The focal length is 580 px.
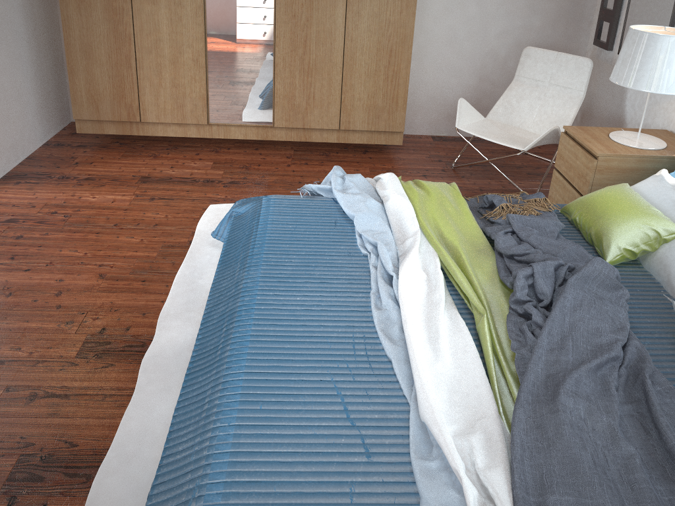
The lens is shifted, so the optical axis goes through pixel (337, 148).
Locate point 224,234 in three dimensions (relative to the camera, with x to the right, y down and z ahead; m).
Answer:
(-0.54, 0.41, 2.74)

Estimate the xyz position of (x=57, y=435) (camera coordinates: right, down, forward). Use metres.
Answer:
(-0.86, 0.88, 1.76)

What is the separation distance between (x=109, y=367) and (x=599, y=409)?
62.5 inches

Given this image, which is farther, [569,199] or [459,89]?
[459,89]

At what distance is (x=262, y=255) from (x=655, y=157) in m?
2.03

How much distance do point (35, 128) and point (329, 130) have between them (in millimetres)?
1964

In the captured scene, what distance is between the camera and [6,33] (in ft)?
11.3

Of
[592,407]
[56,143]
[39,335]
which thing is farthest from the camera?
[56,143]

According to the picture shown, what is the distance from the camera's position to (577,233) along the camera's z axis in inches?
99.1

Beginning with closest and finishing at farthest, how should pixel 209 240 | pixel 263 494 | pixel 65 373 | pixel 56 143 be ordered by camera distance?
pixel 263 494
pixel 65 373
pixel 209 240
pixel 56 143

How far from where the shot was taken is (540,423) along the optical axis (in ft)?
4.48

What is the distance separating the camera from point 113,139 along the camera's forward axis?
13.5ft

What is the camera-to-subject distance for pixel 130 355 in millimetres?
2101

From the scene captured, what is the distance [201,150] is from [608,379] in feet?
10.0

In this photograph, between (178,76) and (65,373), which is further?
(178,76)

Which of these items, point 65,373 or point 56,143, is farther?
point 56,143

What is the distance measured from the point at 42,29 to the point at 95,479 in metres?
3.14

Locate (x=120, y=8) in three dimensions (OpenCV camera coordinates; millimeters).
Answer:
(-1337, -865, 3541)

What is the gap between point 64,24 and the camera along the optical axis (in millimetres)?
3563

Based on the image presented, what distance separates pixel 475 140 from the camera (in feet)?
14.8

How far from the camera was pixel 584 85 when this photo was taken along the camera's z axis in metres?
3.68

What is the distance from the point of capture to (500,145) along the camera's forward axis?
4.40 meters

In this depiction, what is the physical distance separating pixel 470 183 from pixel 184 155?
1.92m
